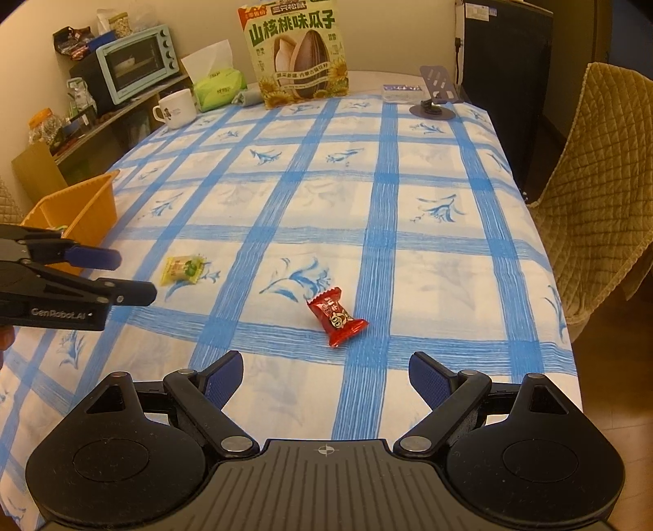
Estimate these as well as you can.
Depth to the green tissue pack @ (218, 86), please. Use centimetres. No need to be exact. Answer in a sentence.
The camera's distance to the green tissue pack @ (218, 86) comes out to 62 centimeters.
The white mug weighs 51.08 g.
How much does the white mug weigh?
51.08 g
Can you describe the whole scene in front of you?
A table covered with a patterned cloth holds two small wrapped snacks, an orange bin, a white mug, a green tissue pack and a large snack bag. A toaster oven stands on a wooden surface at the back left, and a quilted yellowish chair is on the right. Black gripper parts are visible at the left and along the bottom of the view.
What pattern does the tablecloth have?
Blue plaid with floral sprigs on white
I need to know if the point at (370, 352) is closer than 9 centimeters to the camera. (yes/no)
No
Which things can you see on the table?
Red wrapped snack, yellow-green wrapped snack, orange bin, white mug, green tissue pack, large snack bag, small dark stand
